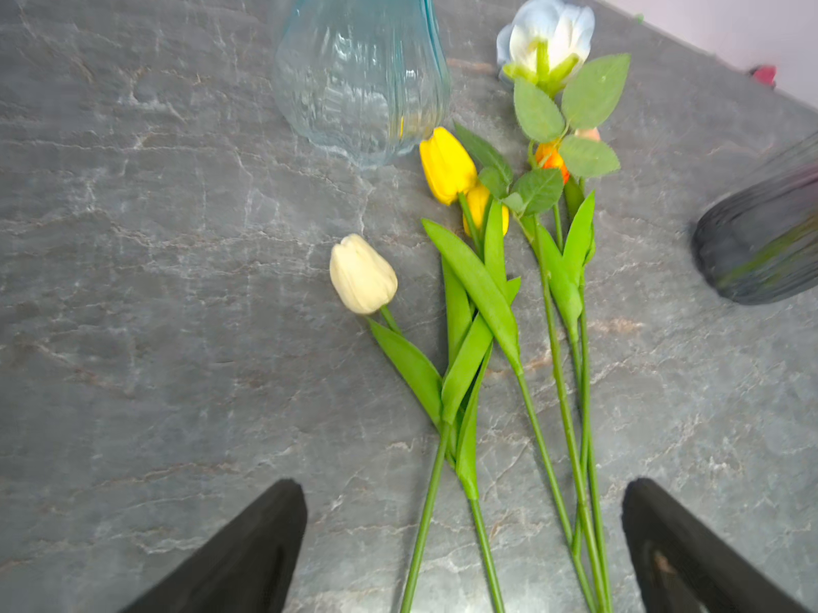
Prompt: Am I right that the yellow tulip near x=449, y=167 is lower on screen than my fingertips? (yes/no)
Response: No.

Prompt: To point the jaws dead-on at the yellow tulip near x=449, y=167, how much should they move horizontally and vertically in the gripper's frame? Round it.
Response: The in-plane displacement from the gripper axis to the yellow tulip near x=449, y=167 amounts to 1 cm to the left and 6 cm up.

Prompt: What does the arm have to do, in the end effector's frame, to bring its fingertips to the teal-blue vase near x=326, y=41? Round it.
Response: Move the gripper 7 cm to the left, 12 cm up and 15 cm forward.

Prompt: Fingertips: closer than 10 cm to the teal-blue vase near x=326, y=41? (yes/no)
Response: No

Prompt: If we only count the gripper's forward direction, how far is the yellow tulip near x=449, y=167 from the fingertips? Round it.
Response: The yellow tulip near x=449, y=167 is 18 cm ahead.

